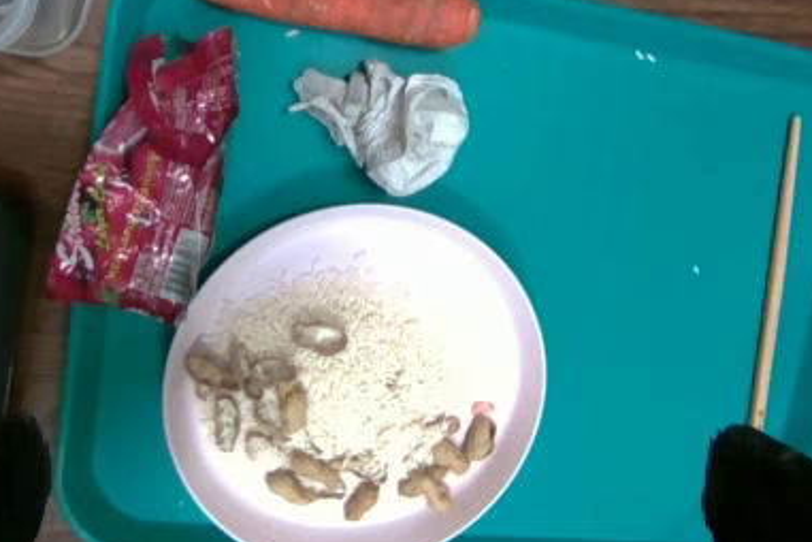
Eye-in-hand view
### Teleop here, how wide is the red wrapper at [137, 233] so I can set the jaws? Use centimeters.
5.6 cm

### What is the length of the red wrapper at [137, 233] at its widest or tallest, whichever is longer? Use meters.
0.112 m

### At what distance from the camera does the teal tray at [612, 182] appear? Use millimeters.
364 mm

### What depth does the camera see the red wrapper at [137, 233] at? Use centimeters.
30.1 cm

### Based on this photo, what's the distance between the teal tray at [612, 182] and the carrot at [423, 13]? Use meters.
0.139 m

